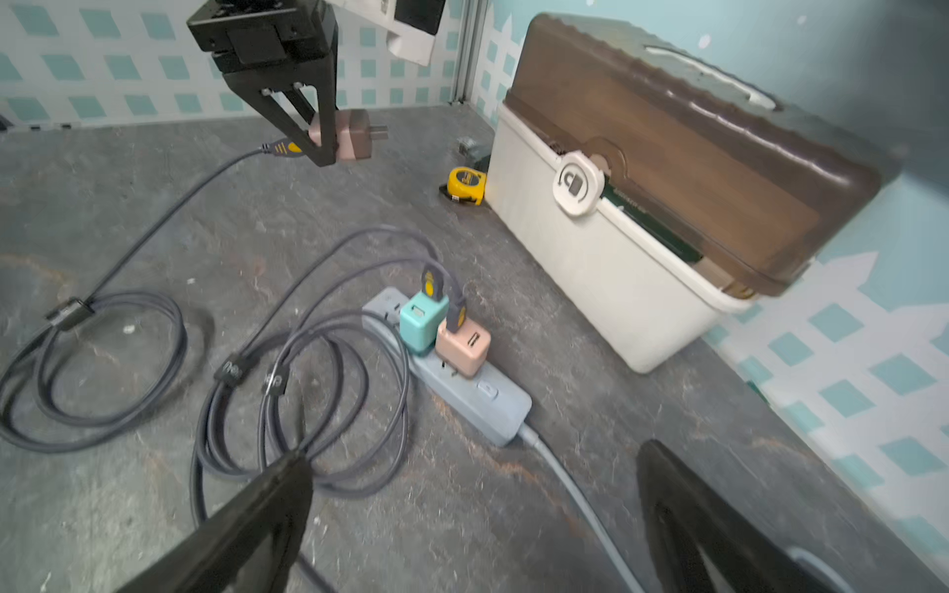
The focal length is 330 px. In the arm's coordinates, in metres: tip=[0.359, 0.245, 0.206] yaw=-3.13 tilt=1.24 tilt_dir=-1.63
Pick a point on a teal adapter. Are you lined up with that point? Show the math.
Teal adapter: at (422, 320)
Going straight down, the gripper lands at: (408, 565)
Gap right in the picture: about -0.014 m (measured parallel to the ground, though from here the point appears right of the landing spot)
Gap up in the picture: about 0.136 m
Picture right, in the arm's axes = (cos(yaw), sin(yaw)) = (cos(-3.13), sin(-3.13)) = (-1.000, -0.012)
Picture up, in the arm's axes = (-sin(yaw), cos(yaw)) = (0.012, -1.000)
Move = gap right * picture right + gap up * picture up = -0.014 * (-1.000, -0.012) + 0.136 * (0.012, -1.000) = (0.016, -0.136) m
New position = tip + move = (0.359, 0.245) + (0.016, -0.136) = (0.375, 0.109) m
Distance to move = sqrt(0.016^2 + (-0.136)^2) = 0.137 m
Lined up (within 0.02 m)? 0.137 >= 0.02, so no
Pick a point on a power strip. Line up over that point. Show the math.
Power strip: at (477, 400)
Going straight down, the gripper lands at: (408, 565)
Gap right in the picture: about 0.041 m
Gap up in the picture: about 0.102 m
Picture right, in the arm's axes = (cos(yaw), sin(yaw)) = (cos(-3.13), sin(-3.13)) = (-1.000, -0.012)
Picture up, in the arm's axes = (-sin(yaw), cos(yaw)) = (0.012, -1.000)
Move = gap right * picture right + gap up * picture up = 0.041 * (-1.000, -0.012) + 0.102 * (0.012, -1.000) = (-0.040, -0.102) m
New position = tip + move = (0.359, 0.245) + (-0.040, -0.102) = (0.319, 0.143) m
Distance to move = sqrt((-0.040)^2 + (-0.102)^2) = 0.110 m
Lined up already (within 0.02 m)? 0.110 >= 0.02, so no
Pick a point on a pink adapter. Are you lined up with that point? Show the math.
Pink adapter: at (462, 346)
Going straight down, the gripper lands at: (408, 565)
Gap right in the picture: about 0.018 m
Gap up in the picture: about 0.119 m
Picture right, in the arm's axes = (cos(yaw), sin(yaw)) = (cos(-3.13), sin(-3.13)) = (-1.000, -0.012)
Picture up, in the arm's axes = (-sin(yaw), cos(yaw)) = (0.012, -1.000)
Move = gap right * picture right + gap up * picture up = 0.018 * (-1.000, -0.012) + 0.119 * (0.012, -1.000) = (-0.017, -0.119) m
New position = tip + move = (0.359, 0.245) + (-0.017, -0.119) = (0.342, 0.126) m
Distance to move = sqrt((-0.017)^2 + (-0.119)^2) = 0.120 m
Lined up (within 0.02 m)? 0.120 >= 0.02, so no
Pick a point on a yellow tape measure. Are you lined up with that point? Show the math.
Yellow tape measure: at (467, 185)
Going straight down, the gripper lands at: (408, 565)
Gap right in the picture: about 0.026 m
Gap up in the picture: about 0.399 m
Picture right, in the arm's axes = (cos(yaw), sin(yaw)) = (cos(-3.13), sin(-3.13)) = (-1.000, -0.012)
Picture up, in the arm's axes = (-sin(yaw), cos(yaw)) = (0.012, -1.000)
Move = gap right * picture right + gap up * picture up = 0.026 * (-1.000, -0.012) + 0.399 * (0.012, -1.000) = (-0.021, -0.399) m
New position = tip + move = (0.359, 0.245) + (-0.021, -0.399) = (0.338, -0.154) m
Distance to move = sqrt((-0.021)^2 + (-0.399)^2) = 0.400 m
Lined up (within 0.02 m)? 0.400 >= 0.02, so no
